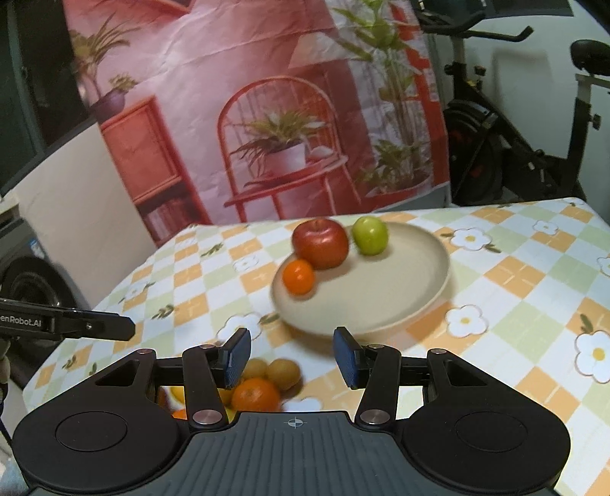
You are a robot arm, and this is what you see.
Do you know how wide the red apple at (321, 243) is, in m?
0.064

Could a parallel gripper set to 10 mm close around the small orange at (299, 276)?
no

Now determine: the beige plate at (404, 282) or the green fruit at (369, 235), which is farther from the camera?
green fruit

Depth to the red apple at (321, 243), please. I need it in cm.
31.4

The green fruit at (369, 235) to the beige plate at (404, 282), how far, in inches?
2.9

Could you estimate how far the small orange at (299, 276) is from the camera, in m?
0.308

